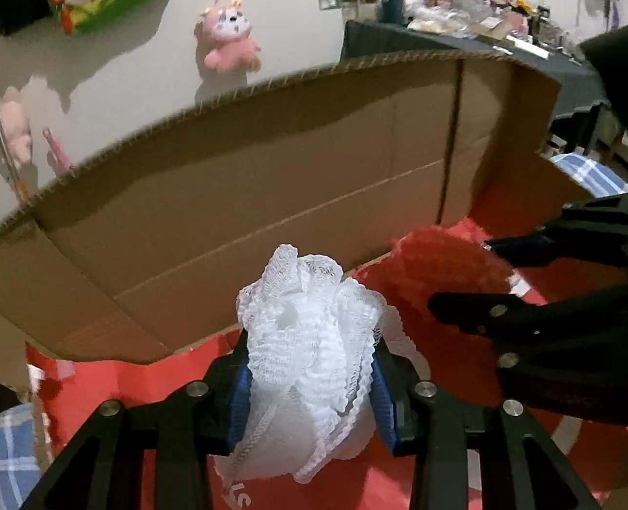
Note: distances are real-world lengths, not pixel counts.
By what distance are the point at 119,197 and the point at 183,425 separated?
86 mm

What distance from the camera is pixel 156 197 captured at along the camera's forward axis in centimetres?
10.6

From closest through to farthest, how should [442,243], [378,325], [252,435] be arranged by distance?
[252,435]
[378,325]
[442,243]

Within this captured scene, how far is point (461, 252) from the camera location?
14.0cm

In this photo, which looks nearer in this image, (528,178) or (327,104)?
(327,104)

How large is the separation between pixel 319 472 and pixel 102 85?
1.016 meters

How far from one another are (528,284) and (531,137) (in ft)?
0.357

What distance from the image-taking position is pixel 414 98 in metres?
0.127

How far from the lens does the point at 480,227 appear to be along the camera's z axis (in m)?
0.221

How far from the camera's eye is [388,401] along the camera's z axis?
74 millimetres

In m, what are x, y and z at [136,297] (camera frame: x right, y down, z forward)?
(-0.091, 0.022, 0.134)

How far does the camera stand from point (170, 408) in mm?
66

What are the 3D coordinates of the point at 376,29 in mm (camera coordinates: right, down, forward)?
(200, -710, 732)

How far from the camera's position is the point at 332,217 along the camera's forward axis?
0.162 m

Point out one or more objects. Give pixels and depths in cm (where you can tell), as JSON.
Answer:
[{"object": "open cardboard box", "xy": [264, 179], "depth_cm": 12.5}, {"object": "red net", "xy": [443, 262]}, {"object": "white mesh bath sponge", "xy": [312, 363]}, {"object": "pink plush", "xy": [230, 39], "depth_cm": 65.6}]

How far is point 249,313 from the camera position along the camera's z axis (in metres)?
0.108

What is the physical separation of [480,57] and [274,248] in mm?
160

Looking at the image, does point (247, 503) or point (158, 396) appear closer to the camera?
point (247, 503)
